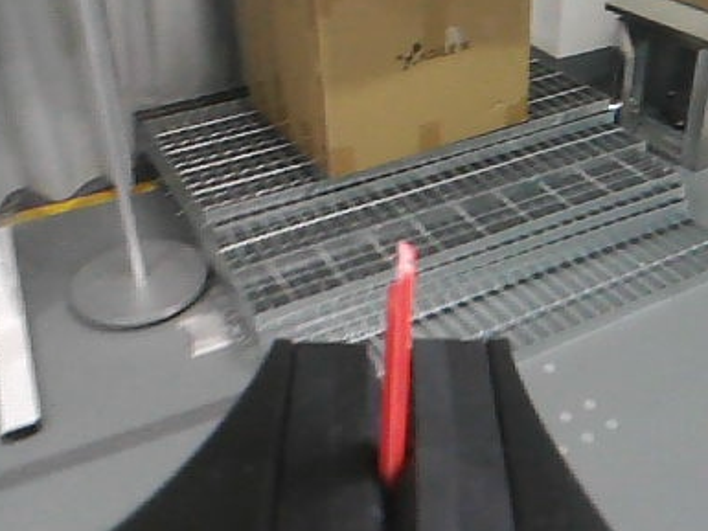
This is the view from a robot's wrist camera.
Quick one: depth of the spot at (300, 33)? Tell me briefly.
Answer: The depth at the spot at (300, 33) is 1.66 metres.
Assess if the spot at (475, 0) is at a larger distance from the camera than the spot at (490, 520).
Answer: Yes
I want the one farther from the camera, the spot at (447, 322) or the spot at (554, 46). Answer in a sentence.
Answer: Of the spot at (447, 322) and the spot at (554, 46), the more distant from the viewpoint is the spot at (554, 46).
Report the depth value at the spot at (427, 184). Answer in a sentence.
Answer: From where the picture was taken, the spot at (427, 184) is about 1.83 metres away.
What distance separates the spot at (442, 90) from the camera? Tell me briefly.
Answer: The depth at the spot at (442, 90) is 1.76 metres.
